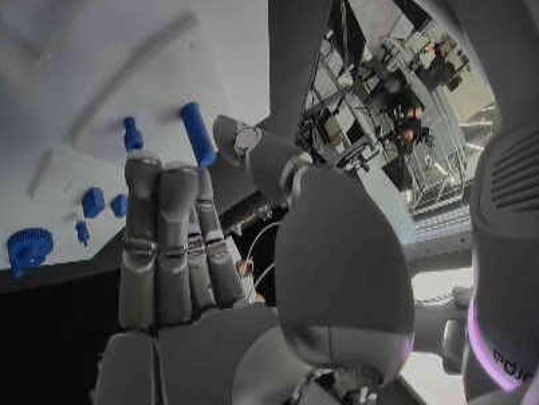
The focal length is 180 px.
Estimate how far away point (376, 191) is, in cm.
257.2
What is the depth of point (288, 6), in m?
0.105
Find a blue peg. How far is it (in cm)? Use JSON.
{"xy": [197, 133], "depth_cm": 12.7}
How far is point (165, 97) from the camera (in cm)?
11.2
